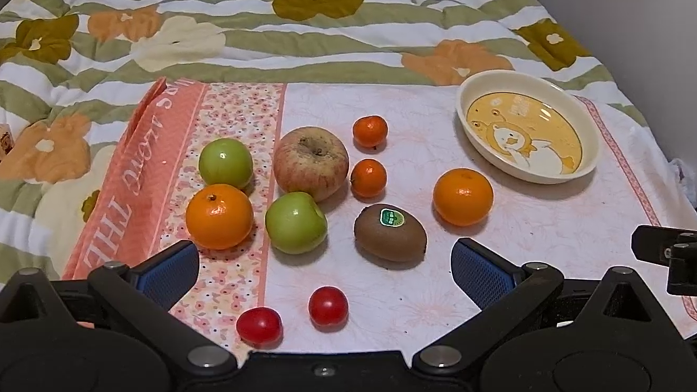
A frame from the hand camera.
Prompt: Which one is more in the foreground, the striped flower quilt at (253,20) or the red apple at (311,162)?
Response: red apple

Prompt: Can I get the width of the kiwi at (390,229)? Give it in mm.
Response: 66

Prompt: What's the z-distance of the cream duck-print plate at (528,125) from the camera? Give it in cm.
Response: 46.1

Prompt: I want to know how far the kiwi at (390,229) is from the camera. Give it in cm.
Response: 32.2

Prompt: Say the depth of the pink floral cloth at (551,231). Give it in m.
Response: 0.355

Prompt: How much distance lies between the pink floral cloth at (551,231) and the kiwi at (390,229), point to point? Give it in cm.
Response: 18.5

